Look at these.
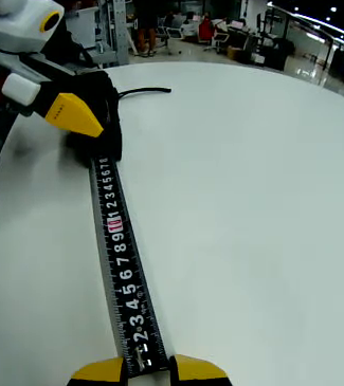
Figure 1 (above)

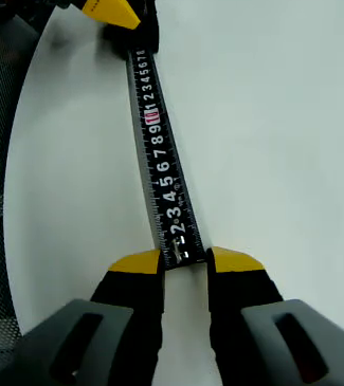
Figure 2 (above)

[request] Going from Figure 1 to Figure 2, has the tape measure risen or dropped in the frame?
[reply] risen
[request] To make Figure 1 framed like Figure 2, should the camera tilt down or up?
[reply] down
